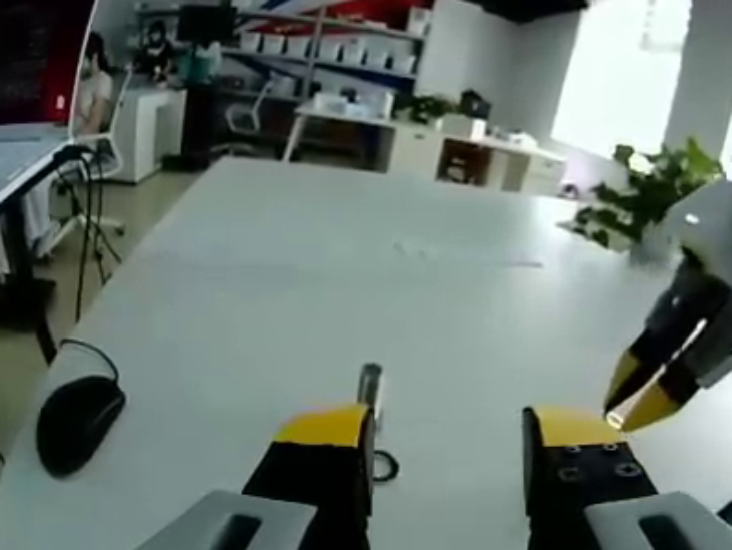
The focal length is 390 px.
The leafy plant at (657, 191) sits 77.5 cm from the camera.
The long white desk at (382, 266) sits 62.1 cm from the camera.
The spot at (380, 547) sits 22.7 cm from the camera.
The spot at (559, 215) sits 111.3 cm from the camera.
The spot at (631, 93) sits 274.0 cm from the camera.
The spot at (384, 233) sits 75.5 cm from the camera.
